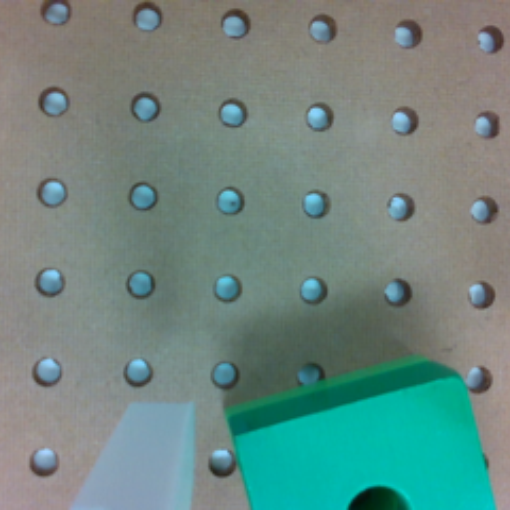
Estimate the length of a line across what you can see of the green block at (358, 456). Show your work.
Physical size ~ 5.8 cm
Edge pixels: (247, 484), (474, 427)
Size in the image = sqrt((474 - 247)**2 + (484 - 427)**2) = 234 px
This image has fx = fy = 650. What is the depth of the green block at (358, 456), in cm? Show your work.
Distance = focal length * physical size / size in the image = 650 * 5.8 / 234 = 16.1 cm
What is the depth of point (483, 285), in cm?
19.8
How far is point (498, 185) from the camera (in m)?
0.197
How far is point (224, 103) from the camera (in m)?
0.189
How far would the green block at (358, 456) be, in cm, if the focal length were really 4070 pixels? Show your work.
Distance = focal length * physical size / size in the image = 4070 * 5.8 / 234 = 100.9 cm
